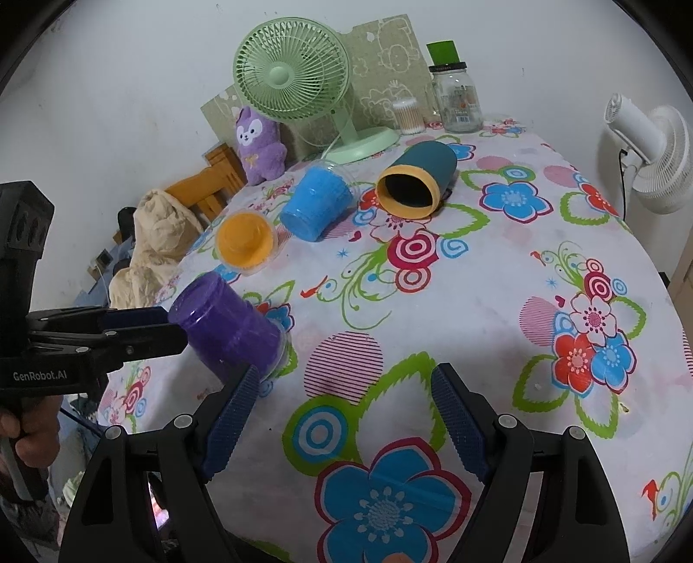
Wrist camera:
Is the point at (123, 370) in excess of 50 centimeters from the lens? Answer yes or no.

No.

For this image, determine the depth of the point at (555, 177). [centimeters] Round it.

22 centimeters.

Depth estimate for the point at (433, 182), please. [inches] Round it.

9 inches.

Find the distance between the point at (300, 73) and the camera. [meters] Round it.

0.31 meters.

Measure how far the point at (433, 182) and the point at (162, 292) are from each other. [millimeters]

484 millimeters.

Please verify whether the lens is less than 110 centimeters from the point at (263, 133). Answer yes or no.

Yes.

